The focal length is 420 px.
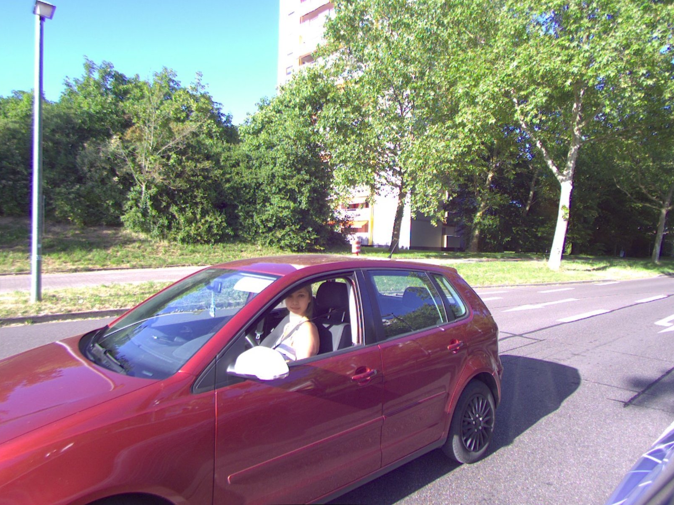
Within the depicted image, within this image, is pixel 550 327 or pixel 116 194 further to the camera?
pixel 116 194

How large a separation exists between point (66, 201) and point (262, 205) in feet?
29.6

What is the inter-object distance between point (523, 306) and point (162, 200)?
1614 centimetres

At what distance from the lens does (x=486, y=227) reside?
3862 cm

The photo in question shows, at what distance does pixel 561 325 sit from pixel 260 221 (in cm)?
1575

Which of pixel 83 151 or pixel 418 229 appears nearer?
pixel 83 151

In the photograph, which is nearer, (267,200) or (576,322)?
(576,322)

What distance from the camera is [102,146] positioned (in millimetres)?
19842

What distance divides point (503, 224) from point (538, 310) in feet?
98.3

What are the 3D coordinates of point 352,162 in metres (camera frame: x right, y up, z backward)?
(0.76, 4.50, -21.59)

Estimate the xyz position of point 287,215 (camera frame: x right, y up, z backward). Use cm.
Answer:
(-265, 190, -2221)

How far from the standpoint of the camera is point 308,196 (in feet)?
74.6

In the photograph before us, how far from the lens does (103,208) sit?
61.9 ft

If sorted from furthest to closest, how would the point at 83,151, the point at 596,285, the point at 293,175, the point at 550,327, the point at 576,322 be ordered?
1. the point at 293,175
2. the point at 83,151
3. the point at 596,285
4. the point at 576,322
5. the point at 550,327

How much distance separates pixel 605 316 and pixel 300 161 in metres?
16.7

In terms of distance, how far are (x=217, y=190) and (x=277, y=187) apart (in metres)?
3.12

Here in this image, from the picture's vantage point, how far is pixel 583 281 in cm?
1995

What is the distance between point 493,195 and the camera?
34457 millimetres

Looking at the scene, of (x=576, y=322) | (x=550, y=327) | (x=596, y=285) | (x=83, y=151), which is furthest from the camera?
(x=83, y=151)

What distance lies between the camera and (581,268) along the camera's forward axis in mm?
23148

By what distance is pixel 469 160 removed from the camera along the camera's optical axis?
29.4 metres

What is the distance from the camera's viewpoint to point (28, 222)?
17234 millimetres

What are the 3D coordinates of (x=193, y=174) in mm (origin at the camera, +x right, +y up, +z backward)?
(-7533, 3934, -21469)
